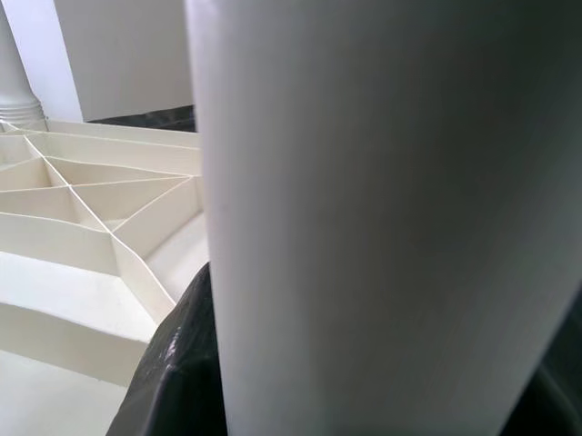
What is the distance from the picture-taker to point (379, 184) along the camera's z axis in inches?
1.79

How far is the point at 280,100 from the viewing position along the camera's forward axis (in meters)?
0.046

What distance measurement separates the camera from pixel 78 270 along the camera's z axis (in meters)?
0.278

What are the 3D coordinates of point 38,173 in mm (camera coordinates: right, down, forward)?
(-257, -41, 370)

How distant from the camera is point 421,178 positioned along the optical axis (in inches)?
1.74

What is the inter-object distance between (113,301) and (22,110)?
0.405 metres

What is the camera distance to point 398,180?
0.045 meters

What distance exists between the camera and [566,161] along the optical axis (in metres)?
0.044

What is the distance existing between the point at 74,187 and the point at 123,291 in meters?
0.113

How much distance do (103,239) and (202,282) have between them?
8.77 inches

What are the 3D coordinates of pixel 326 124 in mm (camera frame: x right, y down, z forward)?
(4, -11, 45)

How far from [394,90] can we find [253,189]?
23 millimetres

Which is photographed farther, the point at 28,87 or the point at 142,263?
the point at 28,87

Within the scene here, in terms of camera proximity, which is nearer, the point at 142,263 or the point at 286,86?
the point at 286,86

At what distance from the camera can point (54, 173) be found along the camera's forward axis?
1.183ft

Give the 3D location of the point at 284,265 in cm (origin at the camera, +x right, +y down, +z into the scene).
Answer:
(-0.1, 0.7, 5.3)

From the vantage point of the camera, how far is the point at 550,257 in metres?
0.050

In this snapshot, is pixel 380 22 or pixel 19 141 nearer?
pixel 380 22

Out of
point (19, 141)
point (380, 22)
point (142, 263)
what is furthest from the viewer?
point (19, 141)

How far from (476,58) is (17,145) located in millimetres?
530

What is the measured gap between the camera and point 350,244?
1.95 inches

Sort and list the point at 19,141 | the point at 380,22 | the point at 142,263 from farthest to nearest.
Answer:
the point at 19,141 > the point at 142,263 > the point at 380,22

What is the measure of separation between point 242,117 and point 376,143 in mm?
18
